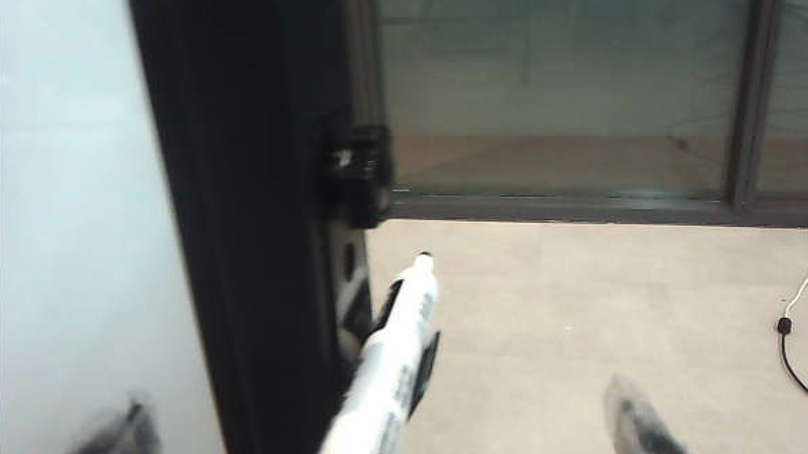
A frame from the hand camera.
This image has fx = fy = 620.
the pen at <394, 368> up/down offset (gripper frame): Down 2.7 centimetres.
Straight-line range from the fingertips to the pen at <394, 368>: 4.2 centimetres.
